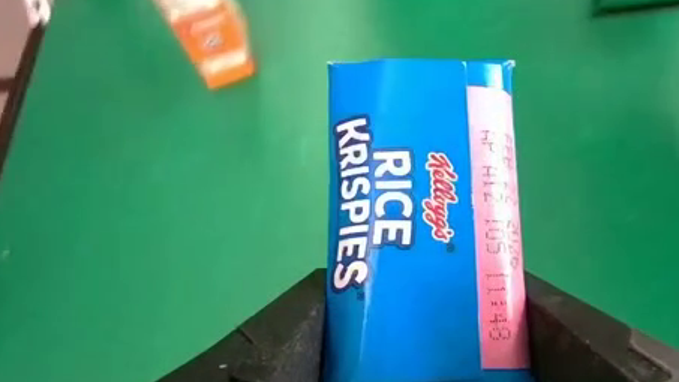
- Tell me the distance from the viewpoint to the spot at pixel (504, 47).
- 16.5 in
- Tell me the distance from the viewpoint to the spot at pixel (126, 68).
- 18.7 in
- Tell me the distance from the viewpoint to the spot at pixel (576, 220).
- 13.2 in
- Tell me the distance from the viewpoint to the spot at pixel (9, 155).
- 17.7 in
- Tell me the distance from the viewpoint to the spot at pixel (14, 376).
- 13.8 in
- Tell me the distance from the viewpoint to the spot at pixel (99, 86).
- 18.5 in
